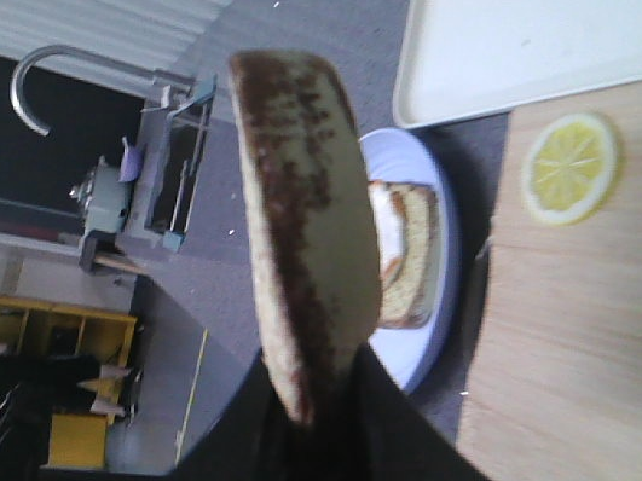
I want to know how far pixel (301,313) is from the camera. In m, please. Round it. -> 0.09
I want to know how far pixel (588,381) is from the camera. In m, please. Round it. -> 0.27
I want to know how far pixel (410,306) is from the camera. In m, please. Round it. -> 0.40
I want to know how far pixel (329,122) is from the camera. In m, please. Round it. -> 0.10
